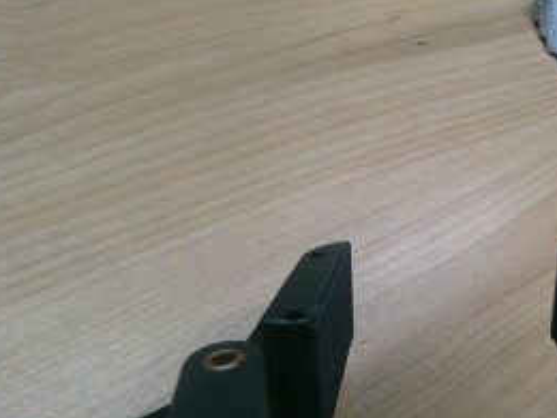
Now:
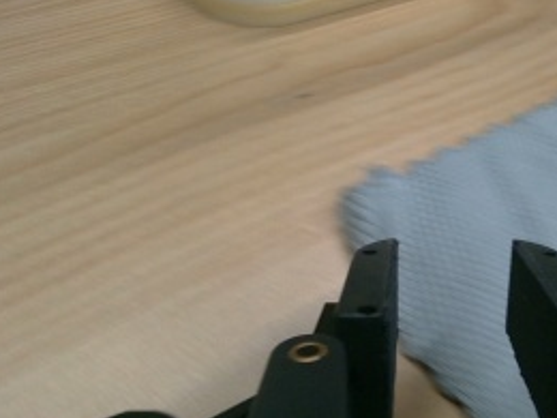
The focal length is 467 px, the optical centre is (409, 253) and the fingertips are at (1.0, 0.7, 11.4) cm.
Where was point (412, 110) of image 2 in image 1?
[513, 64]
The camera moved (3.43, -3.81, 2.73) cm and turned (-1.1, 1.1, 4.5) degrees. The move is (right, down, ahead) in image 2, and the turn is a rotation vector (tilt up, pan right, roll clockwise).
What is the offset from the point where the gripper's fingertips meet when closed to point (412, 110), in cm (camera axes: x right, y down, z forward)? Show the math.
In image 1: (513, 64)
Lens distortion: small
With the camera's turn undone = (513, 64) rotated by (1.1, -1.1, -4.5) degrees = (489, 47)
Parallax in x = 489 − 412 = 77 px
Pixels from centre = 489 − 409 = 80 px
Depth = (focal length × move right − pixels from centre × move ahead) / parallax = (467 × 3.43 − 80 × 2.73) / 77 = (1601.81 − 218.4) / 77 = 1383.41 / 77 = 18.0 cm
Right of the camera = (x − centre x) × depth / focal length = (412 − 409) × 18.0 / 467 = 0.1 cm
Down from the camera = (y − centre y) × depth / focal length = (110 − 253) × 18.0 / 467 = -5.5 cm
From the fingertips = (right, down, depth) − fingertips = (0.1, -5.5, 18.0) − (1.0, 0.7, 11.4) = (-0.9, -6.2, 6.6) cm
If I closed now, would that point be between the fingertips? no
